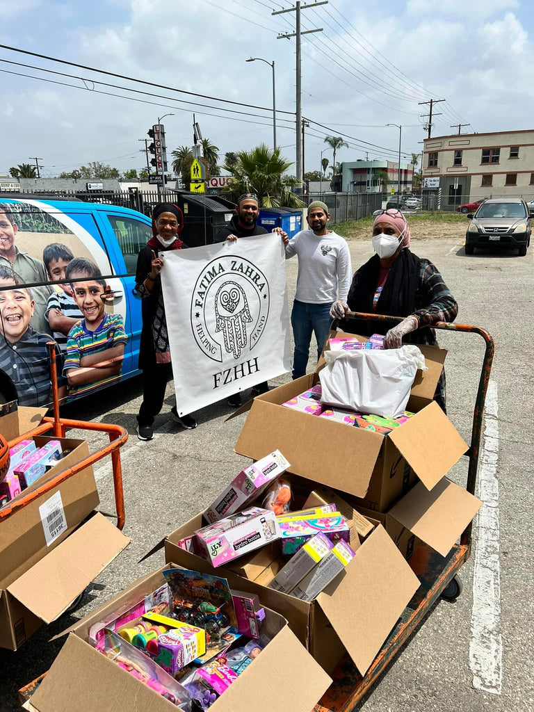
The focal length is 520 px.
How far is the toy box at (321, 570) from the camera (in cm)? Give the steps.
Endpoints: (349, 545), (298, 598)
Real size ~ 26.7 cm
Apparent size = sqrt((349 - 298)**2 + (598 - 545)**2) = 74 px
Depth = focal length * real size / apparent size = 520 * 26.7 / 74 = 187.6 cm
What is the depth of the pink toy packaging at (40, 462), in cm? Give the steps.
Endpoints: (18, 479), (61, 445)
Real size ~ 25.1 cm
Apparent size = sqrt((61 - 18)**2 + (479 - 445)**2) = 55 px
Depth = focal length * real size / apparent size = 520 * 25.1 / 55 = 237.3 cm
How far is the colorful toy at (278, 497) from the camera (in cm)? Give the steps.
Endpoints: (277, 480), (277, 515)
Real size ~ 15.8 cm
Apparent size = 515 - 480 = 35 px
Depth = focal length * real size / apparent size = 520 * 15.8 / 35 = 234.7 cm
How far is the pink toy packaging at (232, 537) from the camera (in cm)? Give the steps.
Endpoints: (200, 551), (276, 518)
Real size ~ 31.9 cm
Apparent size = sqrt((276 - 200)**2 + (551 - 518)**2) = 83 px
Depth = focal length * real size / apparent size = 520 * 31.9 / 83 = 199.9 cm
